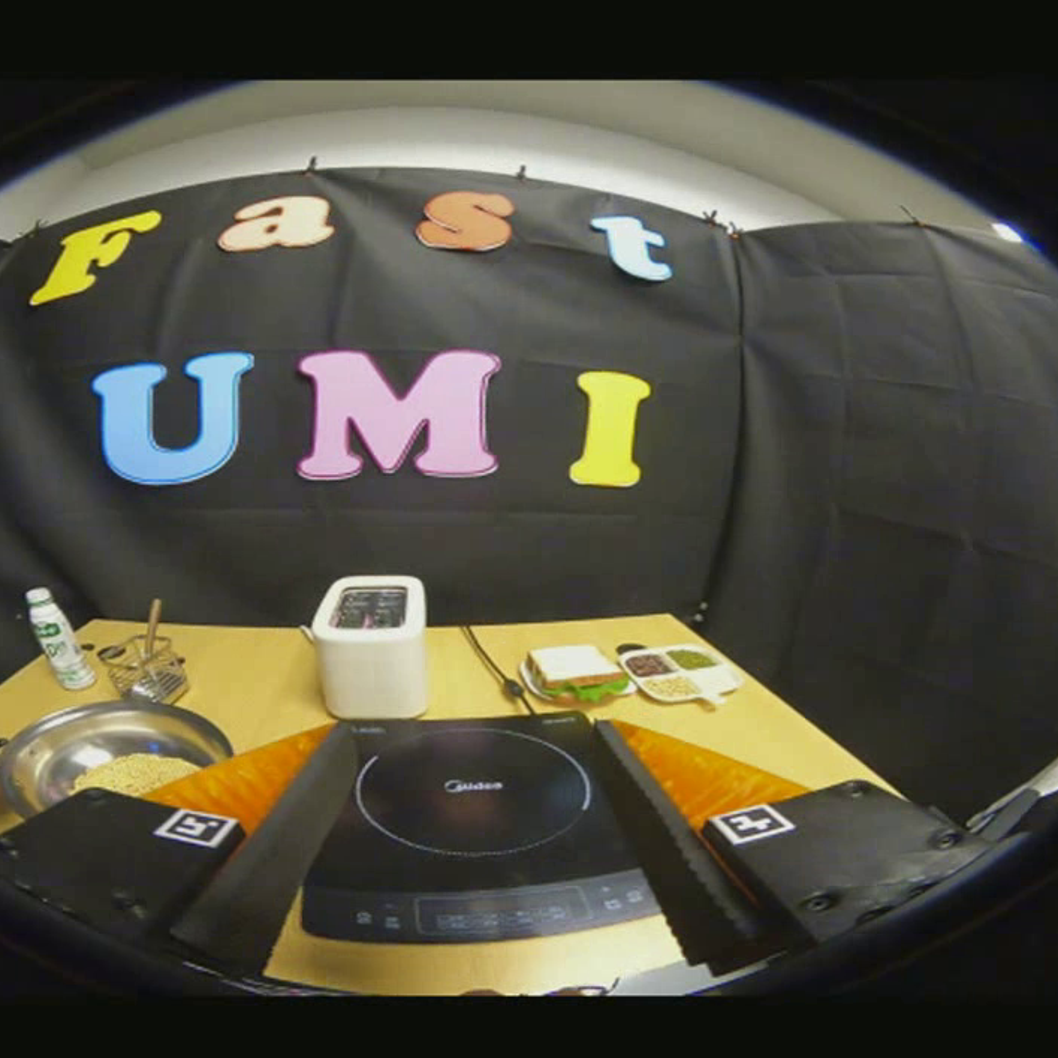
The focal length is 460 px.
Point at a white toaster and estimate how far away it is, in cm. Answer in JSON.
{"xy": [370, 647], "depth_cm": 45.9}
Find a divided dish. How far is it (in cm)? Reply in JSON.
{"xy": [680, 674], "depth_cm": 59.8}
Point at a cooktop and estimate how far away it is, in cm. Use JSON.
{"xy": [470, 823], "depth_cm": 30.6}
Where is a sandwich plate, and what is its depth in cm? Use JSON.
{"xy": [575, 674], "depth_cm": 54.7}
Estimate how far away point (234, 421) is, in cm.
71.9
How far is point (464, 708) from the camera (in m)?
0.558
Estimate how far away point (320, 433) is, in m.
0.759
